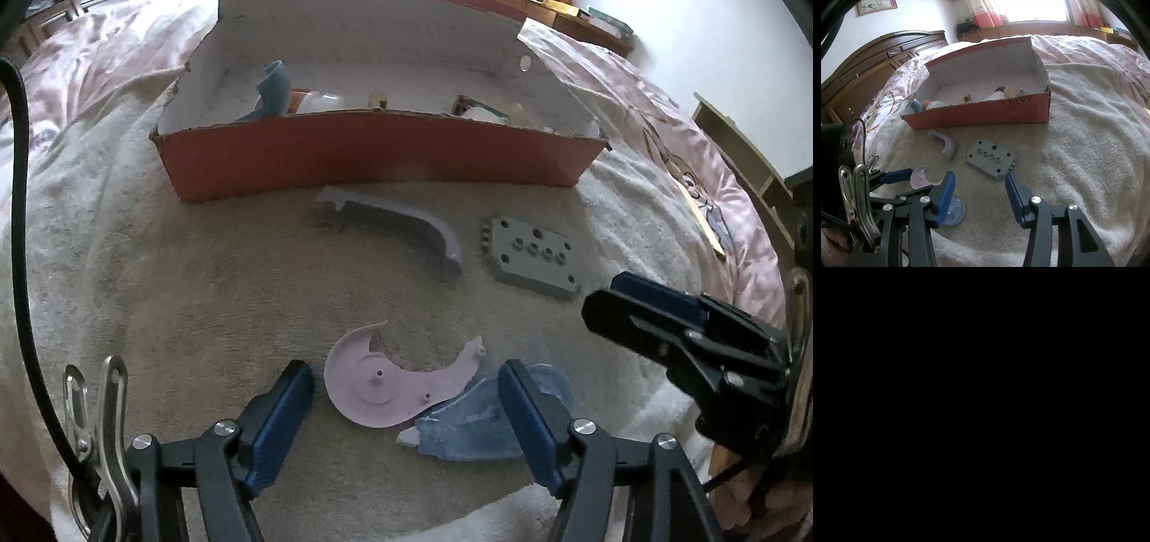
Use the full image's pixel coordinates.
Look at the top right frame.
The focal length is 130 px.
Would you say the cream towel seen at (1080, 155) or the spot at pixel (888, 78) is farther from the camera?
The spot at pixel (888, 78)
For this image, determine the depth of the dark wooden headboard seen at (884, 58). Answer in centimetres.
79.8 centimeters
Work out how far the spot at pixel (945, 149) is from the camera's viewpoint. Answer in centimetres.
17.8 centimeters
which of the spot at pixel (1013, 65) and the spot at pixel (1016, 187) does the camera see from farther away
The spot at pixel (1013, 65)
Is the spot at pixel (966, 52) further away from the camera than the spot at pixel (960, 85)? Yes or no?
No
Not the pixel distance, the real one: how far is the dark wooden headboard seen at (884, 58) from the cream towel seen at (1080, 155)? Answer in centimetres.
146.6 centimeters
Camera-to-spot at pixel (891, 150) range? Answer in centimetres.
24.3 centimeters
